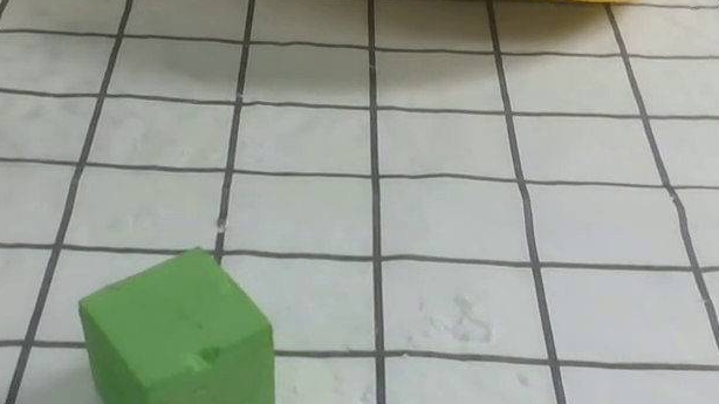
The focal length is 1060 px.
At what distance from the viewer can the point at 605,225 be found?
0.34m

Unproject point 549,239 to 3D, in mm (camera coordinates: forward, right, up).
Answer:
(333, 59, -12)

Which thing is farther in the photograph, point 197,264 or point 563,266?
point 563,266

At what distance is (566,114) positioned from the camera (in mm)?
388

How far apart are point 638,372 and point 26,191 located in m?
0.20

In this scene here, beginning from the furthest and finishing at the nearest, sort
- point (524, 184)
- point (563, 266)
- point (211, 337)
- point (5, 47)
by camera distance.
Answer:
point (5, 47) > point (524, 184) > point (563, 266) > point (211, 337)

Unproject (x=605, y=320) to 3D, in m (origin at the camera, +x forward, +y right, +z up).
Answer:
(0.305, 0.070, -0.034)

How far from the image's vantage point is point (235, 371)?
0.814 feet

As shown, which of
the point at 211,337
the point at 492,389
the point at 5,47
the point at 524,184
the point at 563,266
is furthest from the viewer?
the point at 5,47

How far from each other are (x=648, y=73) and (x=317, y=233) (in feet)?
0.52

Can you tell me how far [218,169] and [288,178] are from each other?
0.02m

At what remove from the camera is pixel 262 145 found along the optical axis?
36.5 cm

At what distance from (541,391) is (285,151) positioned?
0.13 meters

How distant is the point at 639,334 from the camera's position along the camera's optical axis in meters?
0.30

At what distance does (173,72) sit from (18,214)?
9.5cm

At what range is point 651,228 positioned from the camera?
13.34 inches

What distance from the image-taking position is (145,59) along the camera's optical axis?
0.41 meters

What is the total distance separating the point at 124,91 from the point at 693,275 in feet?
0.67

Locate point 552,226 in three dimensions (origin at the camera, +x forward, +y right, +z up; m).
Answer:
(0.338, 0.060, -0.008)

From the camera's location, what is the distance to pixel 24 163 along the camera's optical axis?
13.78 inches

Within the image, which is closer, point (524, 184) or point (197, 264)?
point (197, 264)

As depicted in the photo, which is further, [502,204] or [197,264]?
[502,204]

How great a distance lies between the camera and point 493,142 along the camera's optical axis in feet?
1.22
